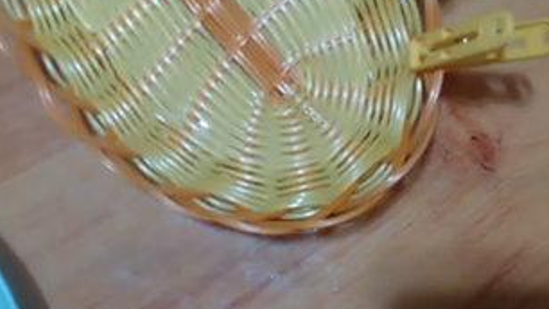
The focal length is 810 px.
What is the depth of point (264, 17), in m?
0.34
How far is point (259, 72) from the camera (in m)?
0.34
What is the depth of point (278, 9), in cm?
33.5
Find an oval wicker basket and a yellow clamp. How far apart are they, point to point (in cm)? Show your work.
Oval wicker basket: at (205, 35), depth ≈ 33.7 cm
Yellow clamp: at (483, 42), depth ≈ 26.7 cm
Difference in the image plane ≈ 10.0 cm
Depth difference = 33.7 - 26.7 = 7.0 cm
Straight-line distance = √(difference in the image plane² + depth difference²) = √(10.0² + 7.0²) = 12.2 cm
